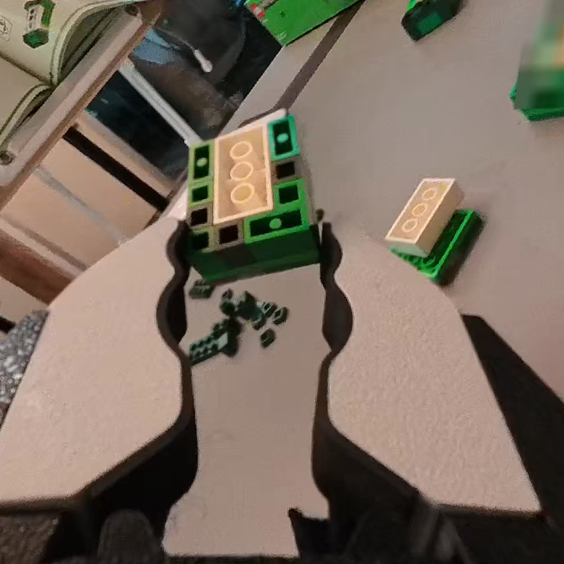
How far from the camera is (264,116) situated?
53.8cm

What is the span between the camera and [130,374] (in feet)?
0.260

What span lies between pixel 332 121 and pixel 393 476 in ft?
1.117

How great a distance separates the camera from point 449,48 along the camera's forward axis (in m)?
0.304

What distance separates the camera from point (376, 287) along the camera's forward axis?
102 millimetres

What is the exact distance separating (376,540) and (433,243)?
0.500ft

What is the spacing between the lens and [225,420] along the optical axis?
246mm

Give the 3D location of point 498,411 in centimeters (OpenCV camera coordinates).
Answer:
(3.2, 1.9, 7.8)

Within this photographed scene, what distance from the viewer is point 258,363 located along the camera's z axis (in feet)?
0.831

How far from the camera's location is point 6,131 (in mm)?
364

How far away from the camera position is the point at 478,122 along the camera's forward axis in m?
0.237

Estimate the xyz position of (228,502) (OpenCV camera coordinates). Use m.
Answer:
(-0.024, 0.092, 0.209)

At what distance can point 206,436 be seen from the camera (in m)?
0.251

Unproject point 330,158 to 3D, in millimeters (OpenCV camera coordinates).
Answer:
(32, -86, 336)
